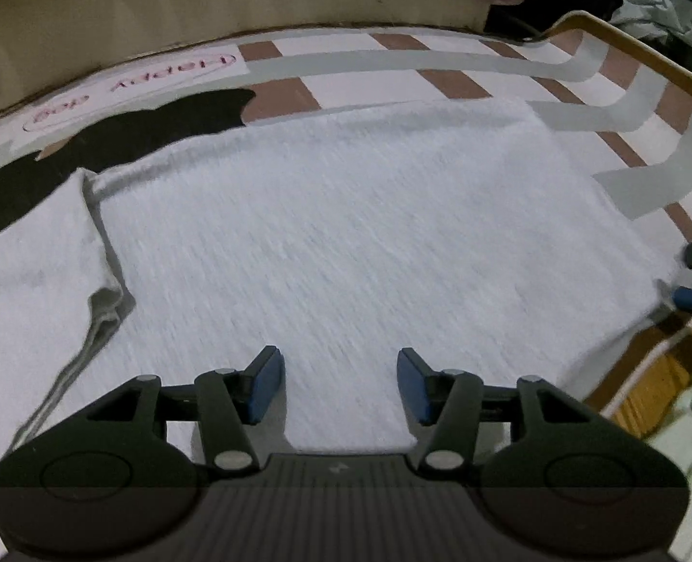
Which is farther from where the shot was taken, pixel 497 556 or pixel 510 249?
pixel 510 249

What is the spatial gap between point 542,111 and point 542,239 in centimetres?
22.9

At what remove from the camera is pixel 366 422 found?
0.503 feet

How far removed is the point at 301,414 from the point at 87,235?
155mm

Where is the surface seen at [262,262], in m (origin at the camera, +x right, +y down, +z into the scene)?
(-0.046, -0.010, 0.194)

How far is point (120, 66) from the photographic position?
0.332 m

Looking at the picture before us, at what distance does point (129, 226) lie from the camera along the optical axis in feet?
0.648

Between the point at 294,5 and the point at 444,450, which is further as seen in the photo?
the point at 294,5

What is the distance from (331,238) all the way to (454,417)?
0.146 meters

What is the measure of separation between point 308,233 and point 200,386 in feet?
0.431

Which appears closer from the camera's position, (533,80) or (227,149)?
(227,149)

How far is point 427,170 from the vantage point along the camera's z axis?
0.249 meters

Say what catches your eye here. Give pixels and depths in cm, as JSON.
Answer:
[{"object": "striped rug", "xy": [573, 119], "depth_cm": 35.0}]

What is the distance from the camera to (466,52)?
1.361ft

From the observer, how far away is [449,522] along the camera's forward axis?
44mm

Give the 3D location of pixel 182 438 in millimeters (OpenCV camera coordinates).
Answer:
(-72, 71, 137)

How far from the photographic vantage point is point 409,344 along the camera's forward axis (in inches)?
6.89

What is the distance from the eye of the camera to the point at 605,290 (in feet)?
0.668
